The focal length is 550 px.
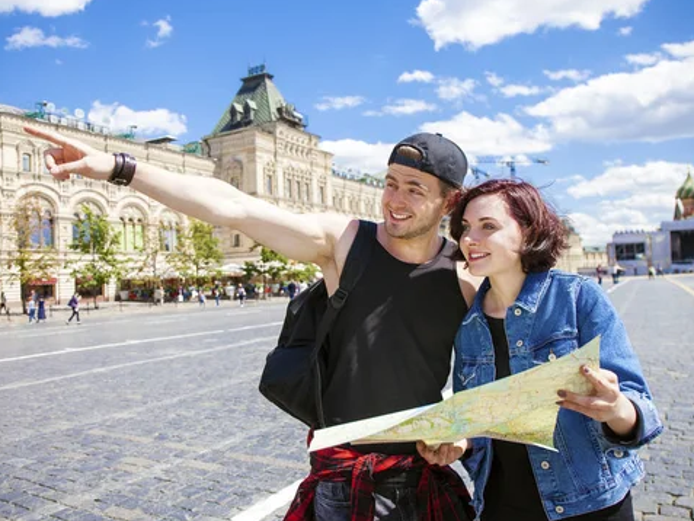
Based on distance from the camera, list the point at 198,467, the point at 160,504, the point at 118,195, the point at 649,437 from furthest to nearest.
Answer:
the point at 118,195 > the point at 198,467 > the point at 160,504 > the point at 649,437

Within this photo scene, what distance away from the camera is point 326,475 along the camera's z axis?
2042 millimetres

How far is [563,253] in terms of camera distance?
2200 millimetres

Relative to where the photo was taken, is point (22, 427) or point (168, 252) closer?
point (22, 427)

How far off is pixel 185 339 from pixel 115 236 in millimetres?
26347

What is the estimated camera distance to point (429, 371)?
2.10m

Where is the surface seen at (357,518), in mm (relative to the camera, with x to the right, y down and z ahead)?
(35, 915, 1945)

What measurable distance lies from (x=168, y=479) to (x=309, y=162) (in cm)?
6242

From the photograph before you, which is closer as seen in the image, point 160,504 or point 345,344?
point 345,344

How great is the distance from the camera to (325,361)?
6.90ft

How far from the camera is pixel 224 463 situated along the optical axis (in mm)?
5136

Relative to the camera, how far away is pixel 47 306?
3926 centimetres

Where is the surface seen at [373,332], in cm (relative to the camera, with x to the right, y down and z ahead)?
(10, 27, 206)

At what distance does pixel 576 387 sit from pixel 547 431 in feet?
0.60

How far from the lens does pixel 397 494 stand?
2019mm

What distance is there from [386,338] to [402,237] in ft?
1.29

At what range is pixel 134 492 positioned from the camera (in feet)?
14.7

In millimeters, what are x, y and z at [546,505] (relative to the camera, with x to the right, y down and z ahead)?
(695, 856, 1939)

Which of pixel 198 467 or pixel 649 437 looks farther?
pixel 198 467

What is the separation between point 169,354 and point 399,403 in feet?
37.5

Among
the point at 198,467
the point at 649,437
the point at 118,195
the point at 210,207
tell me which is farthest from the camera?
the point at 118,195

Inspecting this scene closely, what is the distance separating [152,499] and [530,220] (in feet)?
12.5

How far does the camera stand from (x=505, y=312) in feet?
6.67
